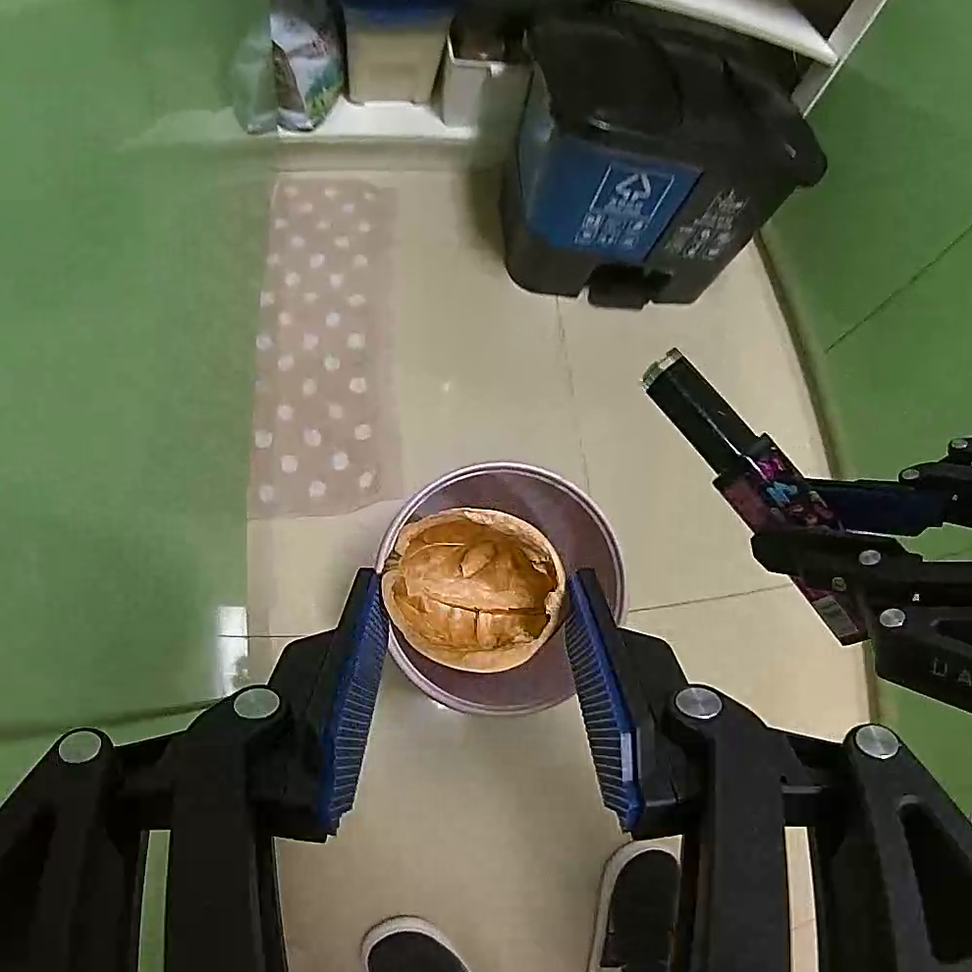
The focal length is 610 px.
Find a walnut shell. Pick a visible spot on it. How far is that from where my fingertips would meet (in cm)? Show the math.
Where the fingertips would meet: at (473, 599), depth ≈ 13.1 cm
Walnut shell: at (471, 580), depth ≈ 11.9 cm
Forward = object depth - fingertip depth = 11.9 - 13.1 = -1.2 cm
Right of the fingertips ≈ 0.0 cm
Down from the fingertips ≈ -0.7 cm
Total distance = √(forward² + right² + down²) = √((-1.2)² + 0.0² + (-0.7)²) = 1.4 cm
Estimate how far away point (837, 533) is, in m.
0.17
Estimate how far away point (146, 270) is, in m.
0.33
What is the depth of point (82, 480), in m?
0.24
